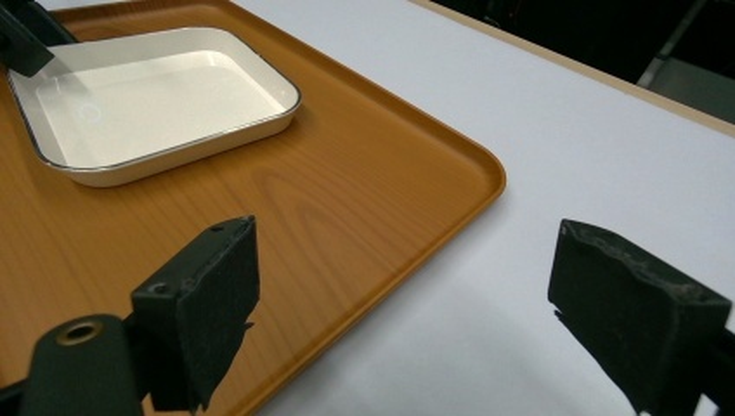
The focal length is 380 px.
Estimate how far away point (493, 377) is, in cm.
16.3
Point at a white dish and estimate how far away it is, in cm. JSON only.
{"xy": [144, 101], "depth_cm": 26.5}
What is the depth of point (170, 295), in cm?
6.1
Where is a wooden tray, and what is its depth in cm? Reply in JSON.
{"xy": [361, 186], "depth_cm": 23.1}
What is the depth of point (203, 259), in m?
0.073
